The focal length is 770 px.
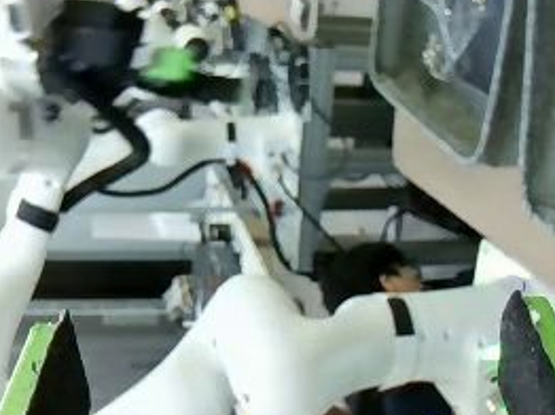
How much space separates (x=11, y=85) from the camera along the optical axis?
706 millimetres

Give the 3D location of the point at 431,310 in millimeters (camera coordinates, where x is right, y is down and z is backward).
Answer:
(186, 126, -924)

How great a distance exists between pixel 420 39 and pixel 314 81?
93.0 centimetres

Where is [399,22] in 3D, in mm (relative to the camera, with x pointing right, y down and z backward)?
(144, -215, -879)

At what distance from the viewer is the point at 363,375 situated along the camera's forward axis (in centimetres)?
88.0

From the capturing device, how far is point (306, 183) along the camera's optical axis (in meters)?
1.898

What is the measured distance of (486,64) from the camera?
778mm

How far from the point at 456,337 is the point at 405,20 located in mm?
385

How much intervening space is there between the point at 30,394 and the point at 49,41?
1.894ft

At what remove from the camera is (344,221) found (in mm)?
2473

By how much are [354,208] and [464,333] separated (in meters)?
1.366

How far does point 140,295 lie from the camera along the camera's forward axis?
5.099 meters

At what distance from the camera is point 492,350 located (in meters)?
0.919

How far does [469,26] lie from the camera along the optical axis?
80.7 centimetres

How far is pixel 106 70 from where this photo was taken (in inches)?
25.06

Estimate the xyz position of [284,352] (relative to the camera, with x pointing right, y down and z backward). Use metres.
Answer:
(0.009, 0.159, -0.838)
